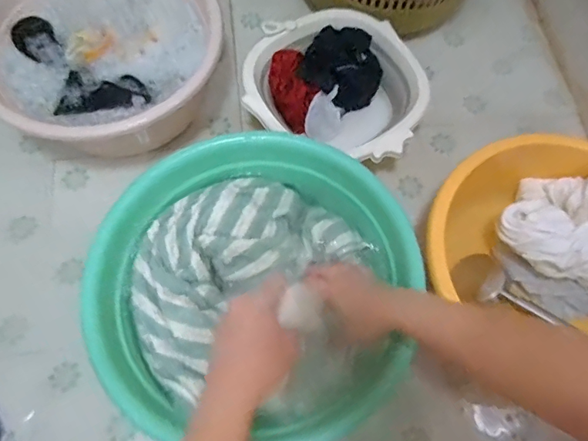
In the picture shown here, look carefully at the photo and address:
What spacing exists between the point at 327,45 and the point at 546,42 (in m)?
0.43

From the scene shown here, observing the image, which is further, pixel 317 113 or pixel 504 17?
pixel 504 17

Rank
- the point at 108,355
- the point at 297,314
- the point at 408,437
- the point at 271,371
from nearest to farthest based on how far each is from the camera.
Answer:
the point at 271,371, the point at 297,314, the point at 108,355, the point at 408,437

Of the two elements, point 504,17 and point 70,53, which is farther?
point 504,17

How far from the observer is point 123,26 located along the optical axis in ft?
2.46

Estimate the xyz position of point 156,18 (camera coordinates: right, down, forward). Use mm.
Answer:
(-215, -316, 741)

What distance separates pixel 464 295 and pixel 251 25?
60.9 centimetres

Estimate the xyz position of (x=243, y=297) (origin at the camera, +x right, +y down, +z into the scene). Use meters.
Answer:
(-0.043, 0.067, 0.404)

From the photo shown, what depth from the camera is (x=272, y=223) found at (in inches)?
23.44

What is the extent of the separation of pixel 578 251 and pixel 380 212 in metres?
0.25

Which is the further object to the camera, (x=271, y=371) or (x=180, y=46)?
(x=180, y=46)

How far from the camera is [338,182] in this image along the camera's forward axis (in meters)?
0.61

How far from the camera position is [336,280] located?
52.4cm

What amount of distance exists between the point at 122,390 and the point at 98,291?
0.11 meters

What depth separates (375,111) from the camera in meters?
0.76

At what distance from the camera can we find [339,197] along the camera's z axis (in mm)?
622

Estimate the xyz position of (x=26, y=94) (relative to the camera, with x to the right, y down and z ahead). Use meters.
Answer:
(-0.382, -0.181, 0.691)

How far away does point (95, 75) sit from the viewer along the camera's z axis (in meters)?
0.71

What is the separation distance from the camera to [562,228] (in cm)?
57.5

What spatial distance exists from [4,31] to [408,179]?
2.166 feet

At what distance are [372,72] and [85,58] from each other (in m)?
0.44

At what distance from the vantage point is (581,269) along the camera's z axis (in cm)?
56.3

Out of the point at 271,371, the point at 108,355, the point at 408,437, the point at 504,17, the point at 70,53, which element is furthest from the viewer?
the point at 504,17
